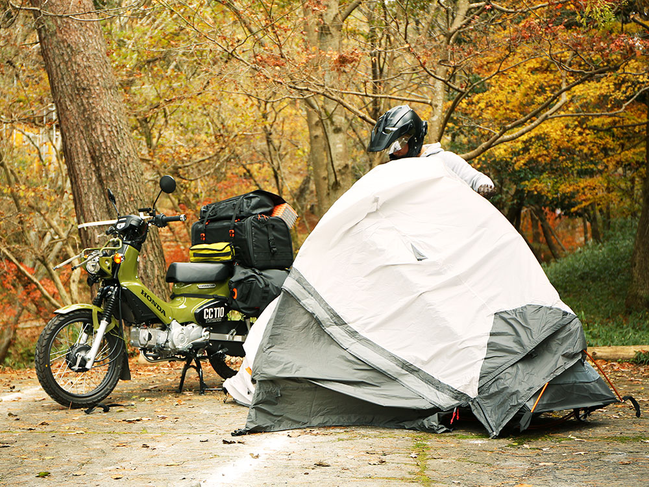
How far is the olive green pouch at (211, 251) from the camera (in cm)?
1160.9
